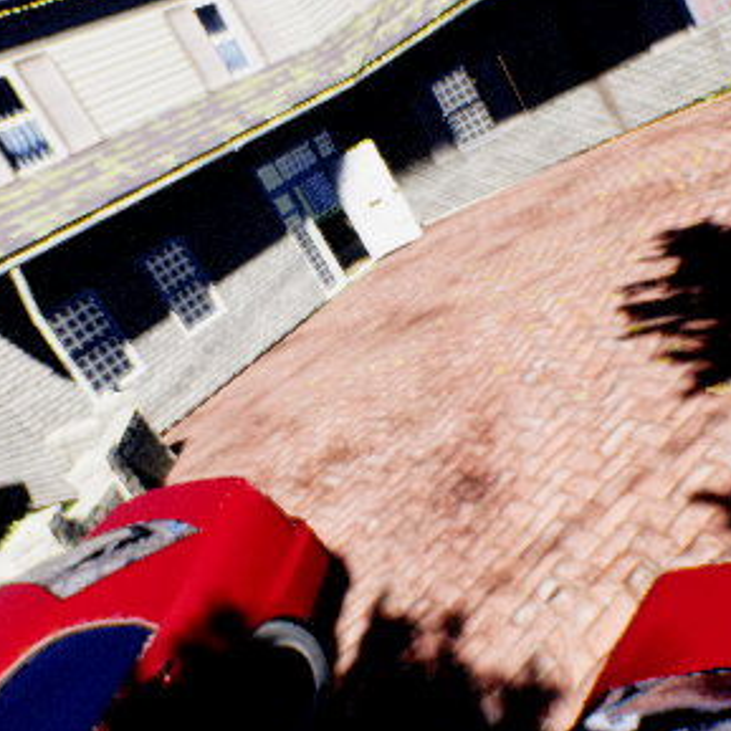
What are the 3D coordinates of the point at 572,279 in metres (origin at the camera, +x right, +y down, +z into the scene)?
(2.02, -0.85, 7.93)

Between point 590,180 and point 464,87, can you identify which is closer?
point 590,180

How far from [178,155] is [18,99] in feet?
8.85

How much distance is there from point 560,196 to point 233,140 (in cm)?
552

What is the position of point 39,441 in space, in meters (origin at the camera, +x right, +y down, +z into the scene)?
(-4.76, 1.10, 11.74)

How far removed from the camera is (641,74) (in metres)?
14.1

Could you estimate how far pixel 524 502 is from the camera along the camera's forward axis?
497cm

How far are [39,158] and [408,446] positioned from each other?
949 centimetres

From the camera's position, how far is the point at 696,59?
13.5 meters

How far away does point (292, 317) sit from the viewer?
1540 cm

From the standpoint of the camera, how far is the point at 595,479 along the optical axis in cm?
479

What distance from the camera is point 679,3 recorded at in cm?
1315

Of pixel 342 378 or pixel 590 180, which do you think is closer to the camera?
pixel 342 378

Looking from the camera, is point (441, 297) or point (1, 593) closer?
point (1, 593)

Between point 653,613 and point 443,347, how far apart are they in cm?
592

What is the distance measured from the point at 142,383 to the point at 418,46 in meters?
8.71

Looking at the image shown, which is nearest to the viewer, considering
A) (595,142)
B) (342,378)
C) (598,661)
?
(598,661)

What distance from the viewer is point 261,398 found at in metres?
11.2

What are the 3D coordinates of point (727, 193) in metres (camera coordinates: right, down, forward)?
(3.44, -1.64, 7.73)

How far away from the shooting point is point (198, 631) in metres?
4.04

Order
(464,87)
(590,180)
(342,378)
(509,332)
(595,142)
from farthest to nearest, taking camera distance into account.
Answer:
(464,87)
(595,142)
(590,180)
(342,378)
(509,332)

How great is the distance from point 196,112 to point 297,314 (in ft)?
13.5

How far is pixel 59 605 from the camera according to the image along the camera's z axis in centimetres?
387
